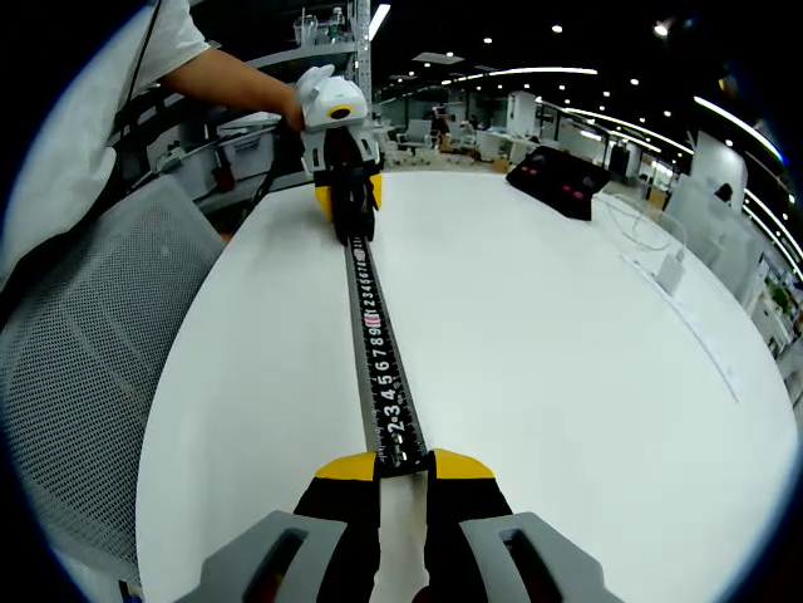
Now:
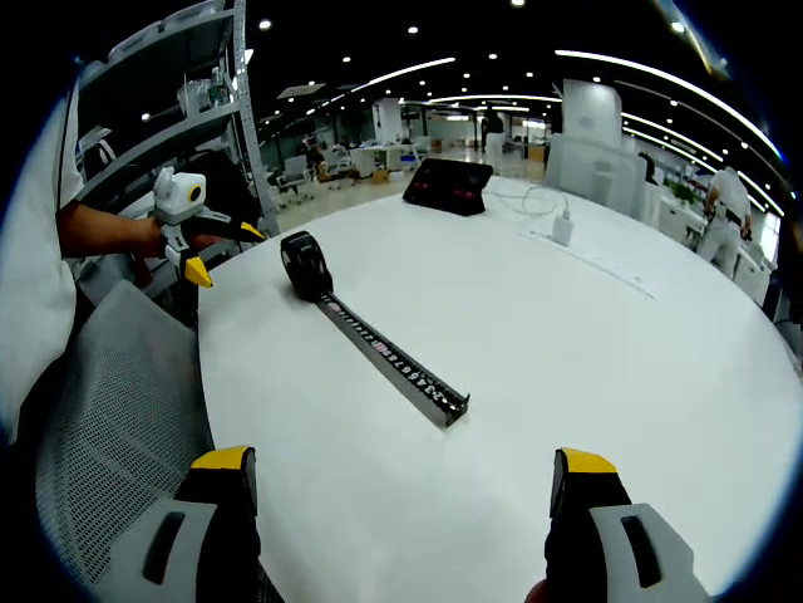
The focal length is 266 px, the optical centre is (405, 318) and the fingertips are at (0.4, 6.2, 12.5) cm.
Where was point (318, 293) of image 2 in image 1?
[351, 233]
